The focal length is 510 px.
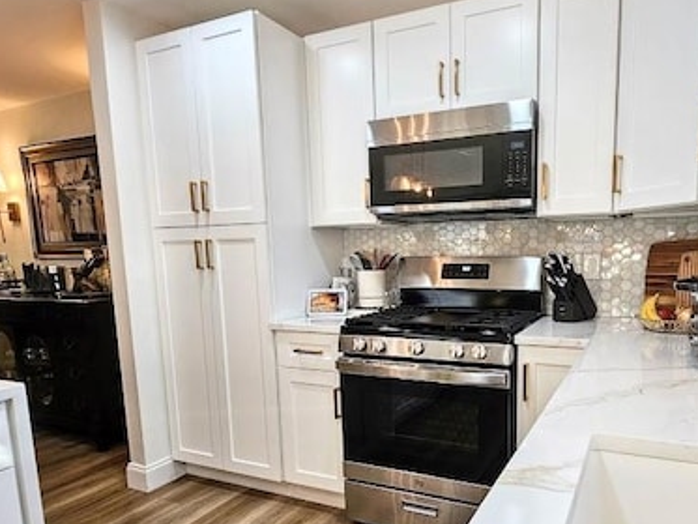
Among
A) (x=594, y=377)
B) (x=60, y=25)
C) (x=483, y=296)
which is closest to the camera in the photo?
(x=594, y=377)

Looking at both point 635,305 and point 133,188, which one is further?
point 133,188

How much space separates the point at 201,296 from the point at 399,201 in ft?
3.60

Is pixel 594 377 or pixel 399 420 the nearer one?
pixel 594 377

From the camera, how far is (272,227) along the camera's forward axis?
8.02 ft

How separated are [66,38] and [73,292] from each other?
5.04ft

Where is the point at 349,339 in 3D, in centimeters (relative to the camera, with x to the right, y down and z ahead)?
(2, 34, 215)

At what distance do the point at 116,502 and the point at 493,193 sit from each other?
2344 millimetres

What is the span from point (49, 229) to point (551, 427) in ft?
14.7

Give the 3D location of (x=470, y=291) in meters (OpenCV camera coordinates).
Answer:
(0.61, 0.15, 2.43)

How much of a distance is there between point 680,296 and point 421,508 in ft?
4.38

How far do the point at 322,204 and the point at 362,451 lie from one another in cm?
122

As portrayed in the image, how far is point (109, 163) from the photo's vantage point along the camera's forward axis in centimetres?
271

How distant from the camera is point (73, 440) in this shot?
143 inches

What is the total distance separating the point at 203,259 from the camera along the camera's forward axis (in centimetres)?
262

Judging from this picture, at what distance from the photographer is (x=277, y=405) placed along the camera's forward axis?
2.43 m

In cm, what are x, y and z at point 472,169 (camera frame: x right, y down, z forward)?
(54, -38, 214)

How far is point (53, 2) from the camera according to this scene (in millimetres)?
2777

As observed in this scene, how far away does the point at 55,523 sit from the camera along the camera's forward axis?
248 centimetres

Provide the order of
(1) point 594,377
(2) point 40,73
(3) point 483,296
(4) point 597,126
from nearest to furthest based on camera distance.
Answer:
(1) point 594,377
(4) point 597,126
(3) point 483,296
(2) point 40,73

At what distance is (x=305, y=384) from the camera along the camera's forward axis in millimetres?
2354

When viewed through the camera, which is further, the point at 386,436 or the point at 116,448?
the point at 116,448

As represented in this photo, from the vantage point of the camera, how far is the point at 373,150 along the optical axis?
240cm
